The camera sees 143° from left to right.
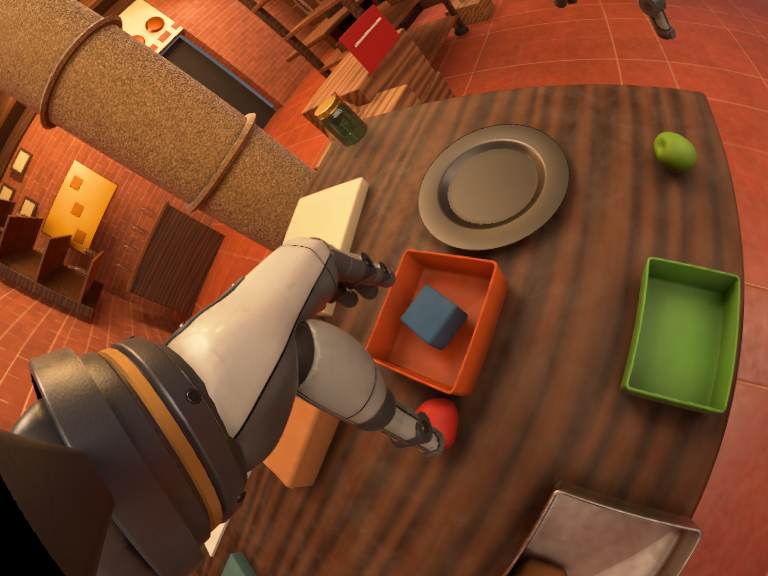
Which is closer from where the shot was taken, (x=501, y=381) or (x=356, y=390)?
(x=356, y=390)

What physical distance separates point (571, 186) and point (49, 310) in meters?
3.281

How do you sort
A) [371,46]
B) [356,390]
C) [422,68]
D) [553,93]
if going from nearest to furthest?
1. [356,390]
2. [553,93]
3. [371,46]
4. [422,68]

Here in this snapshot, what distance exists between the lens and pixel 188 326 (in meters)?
0.076

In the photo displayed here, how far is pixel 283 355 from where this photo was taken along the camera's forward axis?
0.272 feet

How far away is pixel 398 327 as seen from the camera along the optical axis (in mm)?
445

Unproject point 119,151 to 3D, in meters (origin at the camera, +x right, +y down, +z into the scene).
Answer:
(-0.930, -0.480, 0.719)

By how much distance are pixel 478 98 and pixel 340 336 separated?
2.133 feet

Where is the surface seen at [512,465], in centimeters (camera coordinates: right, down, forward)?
(14.7, 20.3, 29.0)

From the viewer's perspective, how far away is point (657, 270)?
24.4 centimetres

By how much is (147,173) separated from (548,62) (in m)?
2.334

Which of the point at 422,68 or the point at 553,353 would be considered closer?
the point at 553,353

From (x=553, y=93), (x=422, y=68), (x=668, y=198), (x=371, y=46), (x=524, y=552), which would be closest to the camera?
(x=524, y=552)

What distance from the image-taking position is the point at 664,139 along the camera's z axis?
0.244 m

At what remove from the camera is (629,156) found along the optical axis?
0.320m

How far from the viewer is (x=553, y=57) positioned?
1444 mm

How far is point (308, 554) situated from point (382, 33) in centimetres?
178.0

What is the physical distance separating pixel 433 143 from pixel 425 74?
116.1 cm

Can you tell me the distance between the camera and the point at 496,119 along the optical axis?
49.8cm

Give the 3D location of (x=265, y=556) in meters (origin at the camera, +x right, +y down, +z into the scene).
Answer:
(-0.242, 0.549, 0.424)

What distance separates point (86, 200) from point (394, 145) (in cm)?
398.3

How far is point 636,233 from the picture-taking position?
29.1 cm
